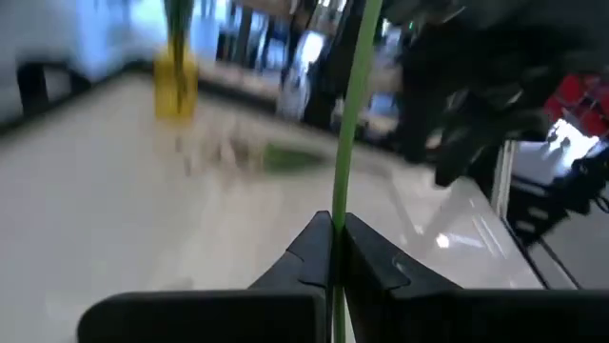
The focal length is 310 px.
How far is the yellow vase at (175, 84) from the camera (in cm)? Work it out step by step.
Real size ≈ 6.0 cm
Endpoints: (155, 84), (196, 84)
Apparent size = 196 − 155 = 41 px
Distance = focal length × real size ÷ apparent size = 310 × 6.0 ÷ 41 = 45.4 cm
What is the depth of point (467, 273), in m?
0.42
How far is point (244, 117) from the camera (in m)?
0.59
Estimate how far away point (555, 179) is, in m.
0.71
